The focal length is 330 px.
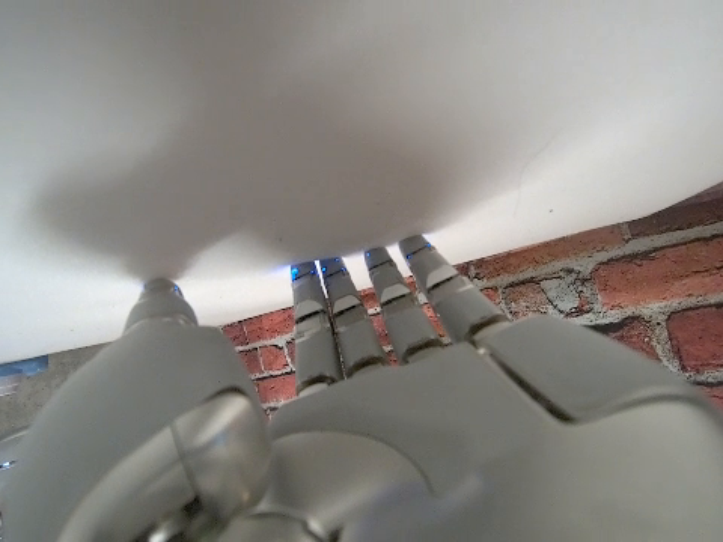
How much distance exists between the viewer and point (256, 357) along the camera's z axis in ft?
2.72

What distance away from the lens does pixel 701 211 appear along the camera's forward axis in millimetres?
430

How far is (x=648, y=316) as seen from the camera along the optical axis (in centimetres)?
42.9

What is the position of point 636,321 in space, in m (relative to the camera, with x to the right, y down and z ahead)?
(0.314, 0.055, 0.433)

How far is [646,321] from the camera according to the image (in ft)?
1.41

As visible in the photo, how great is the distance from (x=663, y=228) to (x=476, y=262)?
0.21m

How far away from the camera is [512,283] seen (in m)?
0.52

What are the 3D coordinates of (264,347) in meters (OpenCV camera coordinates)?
(-0.247, 0.176, 0.812)

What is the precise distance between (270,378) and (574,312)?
0.64 m

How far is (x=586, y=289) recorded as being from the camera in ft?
1.52

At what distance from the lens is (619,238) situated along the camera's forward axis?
0.46 m

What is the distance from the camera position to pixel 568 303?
47.2 centimetres

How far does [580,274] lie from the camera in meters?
0.47

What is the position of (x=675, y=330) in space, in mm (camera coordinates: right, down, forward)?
(339, 61, 415)
